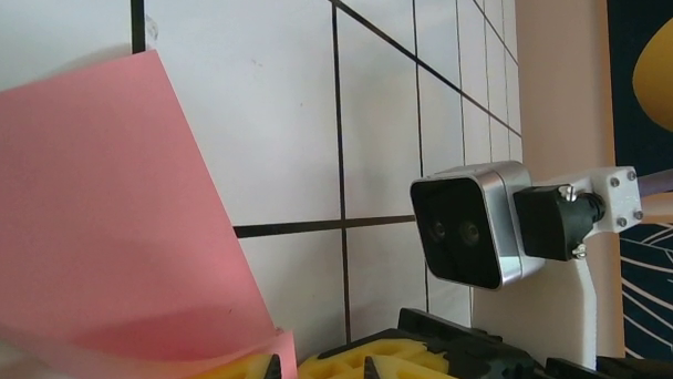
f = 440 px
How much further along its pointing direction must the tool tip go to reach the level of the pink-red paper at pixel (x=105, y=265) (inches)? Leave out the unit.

0.7

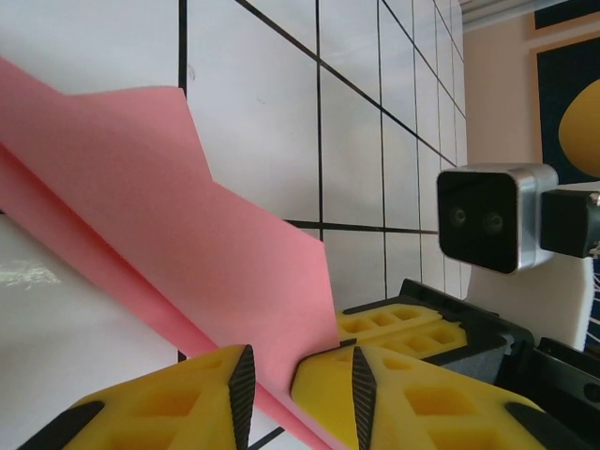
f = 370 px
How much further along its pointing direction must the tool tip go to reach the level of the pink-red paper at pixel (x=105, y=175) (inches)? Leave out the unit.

1.4

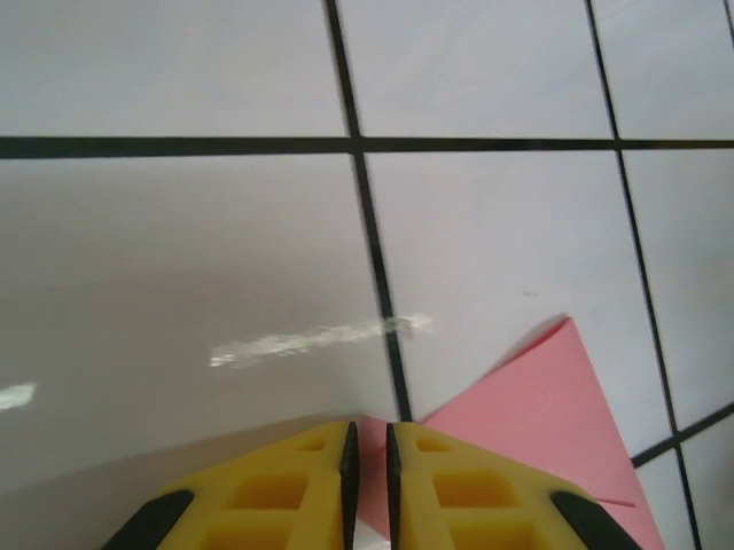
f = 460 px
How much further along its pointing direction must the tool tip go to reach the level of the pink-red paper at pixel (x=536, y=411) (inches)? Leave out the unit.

1.0

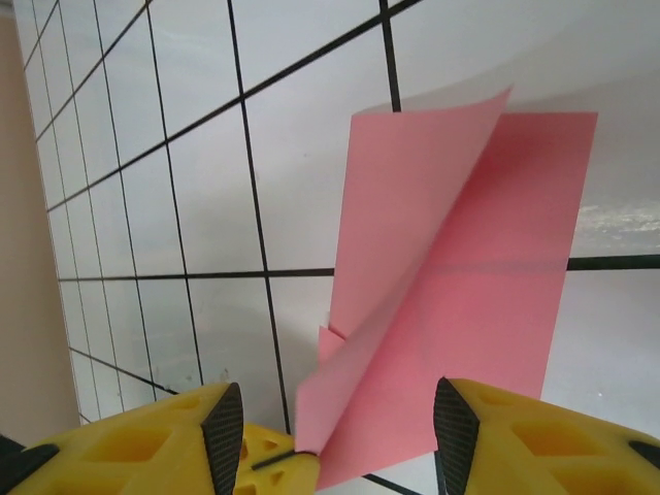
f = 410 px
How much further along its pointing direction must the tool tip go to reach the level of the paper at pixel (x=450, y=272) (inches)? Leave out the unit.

2.6

